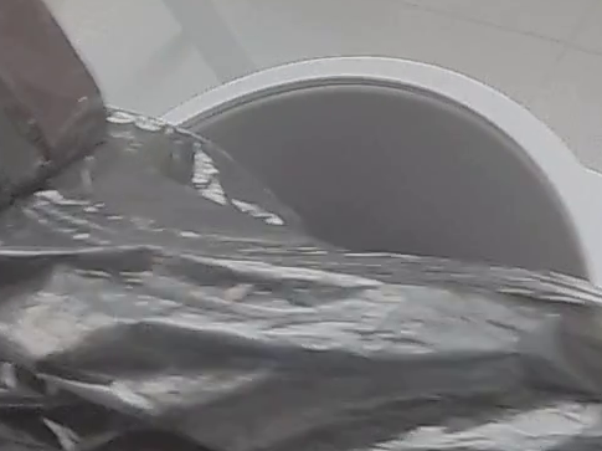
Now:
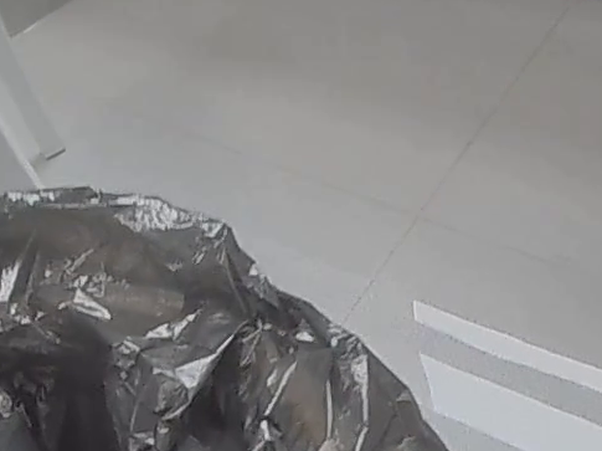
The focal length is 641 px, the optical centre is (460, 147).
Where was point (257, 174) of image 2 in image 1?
[408, 18]
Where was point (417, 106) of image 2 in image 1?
out of view
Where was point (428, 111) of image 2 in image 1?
out of view
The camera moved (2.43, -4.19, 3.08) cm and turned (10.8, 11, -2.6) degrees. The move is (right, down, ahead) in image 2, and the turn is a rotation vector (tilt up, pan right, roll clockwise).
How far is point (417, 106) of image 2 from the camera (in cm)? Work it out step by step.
In image 1: out of view, so can't triangulate
Estimated depth ≈ 70.0 cm
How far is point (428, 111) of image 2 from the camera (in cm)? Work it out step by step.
In image 1: out of view, so can't triangulate
Estimated depth ≈ 69.2 cm
